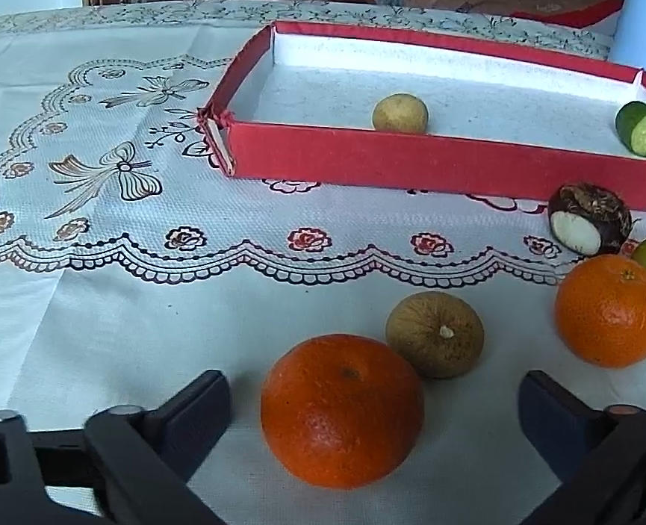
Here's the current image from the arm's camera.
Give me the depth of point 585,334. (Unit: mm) 176 millimeters.
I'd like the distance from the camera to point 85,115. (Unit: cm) 33.6 centimeters.
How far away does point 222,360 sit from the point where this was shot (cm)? 18.1 centimeters.
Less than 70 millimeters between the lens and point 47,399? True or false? False.
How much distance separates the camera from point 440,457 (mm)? 154 millimeters.
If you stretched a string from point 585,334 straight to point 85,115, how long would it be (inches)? 12.5 inches.
